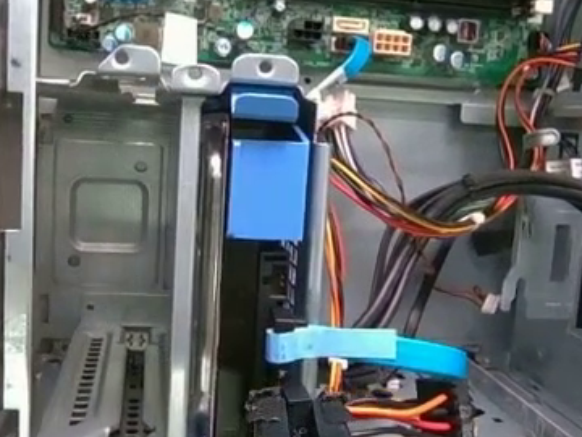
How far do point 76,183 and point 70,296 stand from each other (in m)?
0.06

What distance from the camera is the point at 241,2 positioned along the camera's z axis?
0.29 m

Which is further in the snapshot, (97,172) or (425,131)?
(425,131)

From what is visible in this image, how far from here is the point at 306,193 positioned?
18.0 cm

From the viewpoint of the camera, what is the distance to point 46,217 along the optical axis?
11.98 inches

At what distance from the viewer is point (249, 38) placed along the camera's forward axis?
297 mm

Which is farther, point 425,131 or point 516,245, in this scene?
point 425,131

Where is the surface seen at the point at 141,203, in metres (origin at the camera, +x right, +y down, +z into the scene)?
(-0.074, -0.008, 0.313)

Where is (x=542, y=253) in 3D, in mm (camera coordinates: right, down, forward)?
(115, 16, 301)

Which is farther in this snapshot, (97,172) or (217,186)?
(97,172)

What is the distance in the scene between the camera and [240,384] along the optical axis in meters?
0.18

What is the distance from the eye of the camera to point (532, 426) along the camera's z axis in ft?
0.91

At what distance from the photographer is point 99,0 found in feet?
0.92

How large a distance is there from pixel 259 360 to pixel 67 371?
0.377 ft

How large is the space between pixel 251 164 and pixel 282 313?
41 mm

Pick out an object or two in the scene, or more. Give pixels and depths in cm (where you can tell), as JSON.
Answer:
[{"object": "light-blue cable", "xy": [371, 352]}, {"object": "disk", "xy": [267, 193], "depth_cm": 16.8}]

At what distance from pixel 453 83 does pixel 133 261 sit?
0.609 feet

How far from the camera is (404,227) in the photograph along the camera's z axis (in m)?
0.28
